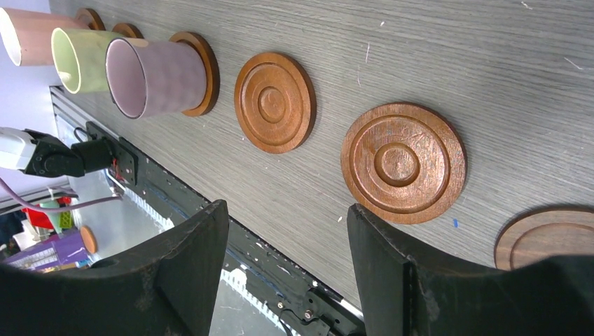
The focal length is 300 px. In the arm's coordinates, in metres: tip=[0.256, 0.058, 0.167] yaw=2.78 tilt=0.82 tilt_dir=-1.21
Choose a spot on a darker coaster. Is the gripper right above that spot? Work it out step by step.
Darker coaster: pixel (403, 159)
Going straight down, the gripper lands at: (389, 151)
Error right in the image ≈ 0.012 m
Error up in the image ≈ -0.005 m
Image right, in the arm's axes = (cos(yaw), sin(yaw)) = (cos(2.78), sin(2.78)) = (-0.935, 0.354)
Image up, in the arm's axes = (-sin(yaw), cos(yaw)) = (-0.354, -0.935)
Move = error right * image right + error up * image up = 0.012 * (-0.935, 0.354) + (-0.005) * (-0.354, -0.935) = (-0.009, 0.009) m
Goal = tip + move = (0.256, 0.058) + (-0.009, 0.009) = (0.247, 0.067) m
Distance to move = sqrt((-0.009)^2 + 0.009^2) = 0.013 m
Lined up (within 0.02 m)? 0.013 < 0.02, so yes
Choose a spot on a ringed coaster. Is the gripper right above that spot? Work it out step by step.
Ringed coaster: pixel (188, 38)
Going straight down, the gripper lands at: (389, 151)
Error right in the image ≈ -0.264 m
Error up in the image ≈ 0.113 m
Image right, in the arm's axes = (cos(yaw), sin(yaw)) = (cos(2.78), sin(2.78)) = (-0.935, 0.354)
Image up, in the arm's axes = (-sin(yaw), cos(yaw)) = (-0.354, -0.935)
Move = error right * image right + error up * image up = -0.264 * (-0.935, 0.354) + 0.113 * (-0.354, -0.935) = (0.207, -0.199) m
Goal = tip + move = (0.256, 0.058) + (0.207, -0.199) = (0.463, -0.141) m
Distance to move = sqrt(0.207^2 + (-0.199)^2) = 0.287 m
Lined up (within 0.02 m)? 0.287 >= 0.02, so no
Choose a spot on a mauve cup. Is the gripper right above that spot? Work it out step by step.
Mauve cup: pixel (155, 70)
Going straight down, the gripper lands at: (389, 151)
Error right in the image ≈ -0.237 m
Error up in the image ≈ 0.072 m
Image right, in the arm's axes = (cos(yaw), sin(yaw)) = (cos(2.78), sin(2.78)) = (-0.935, 0.354)
Image up, in the arm's axes = (-sin(yaw), cos(yaw)) = (-0.354, -0.935)
Move = error right * image right + error up * image up = -0.237 * (-0.935, 0.354) + 0.072 * (-0.354, -0.935) = (0.196, -0.151) m
Goal = tip + move = (0.256, 0.058) + (0.196, -0.151) = (0.452, -0.093) m
Distance to move = sqrt(0.196^2 + (-0.151)^2) = 0.247 m
Lined up (within 0.02 m)? 0.247 >= 0.02, so no
